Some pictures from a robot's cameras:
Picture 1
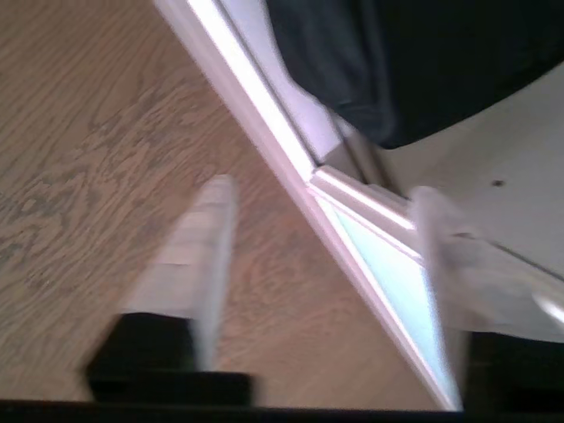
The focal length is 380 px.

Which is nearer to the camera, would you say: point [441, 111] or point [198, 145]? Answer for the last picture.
point [441, 111]
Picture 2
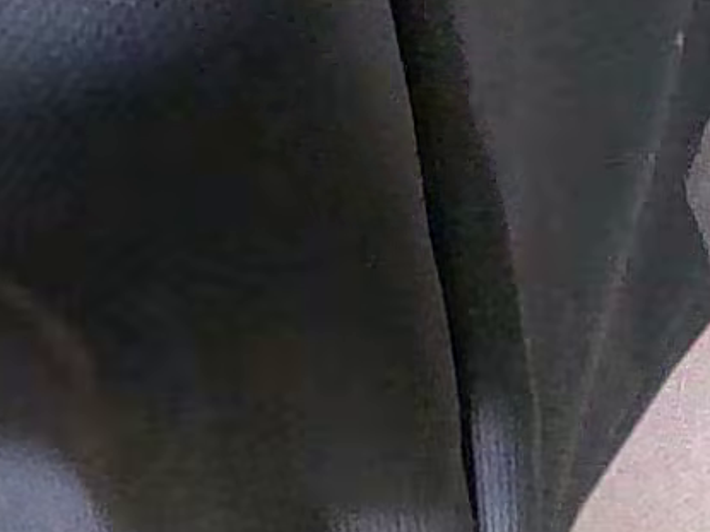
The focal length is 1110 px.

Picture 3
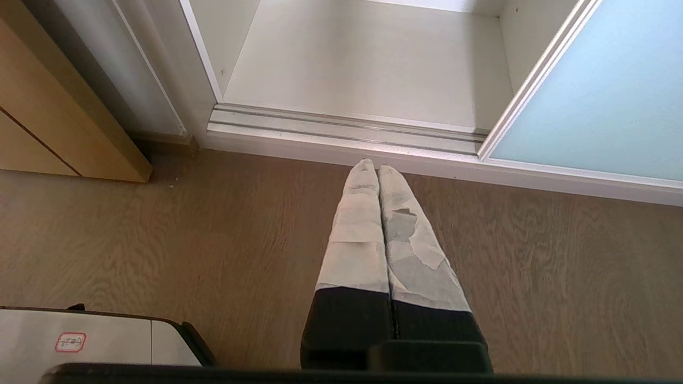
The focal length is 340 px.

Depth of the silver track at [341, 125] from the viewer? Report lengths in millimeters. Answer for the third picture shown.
832mm
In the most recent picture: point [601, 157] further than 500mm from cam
yep
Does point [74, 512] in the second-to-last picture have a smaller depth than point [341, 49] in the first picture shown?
yep
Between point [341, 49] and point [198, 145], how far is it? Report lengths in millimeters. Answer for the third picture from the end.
207mm
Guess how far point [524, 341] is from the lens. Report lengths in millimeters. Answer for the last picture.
692mm
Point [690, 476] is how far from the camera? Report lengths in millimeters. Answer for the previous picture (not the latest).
358mm
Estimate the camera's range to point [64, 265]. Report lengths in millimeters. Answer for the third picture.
710mm
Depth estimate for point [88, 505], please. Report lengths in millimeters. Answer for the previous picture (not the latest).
118mm
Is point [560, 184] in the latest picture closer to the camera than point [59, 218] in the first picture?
nope
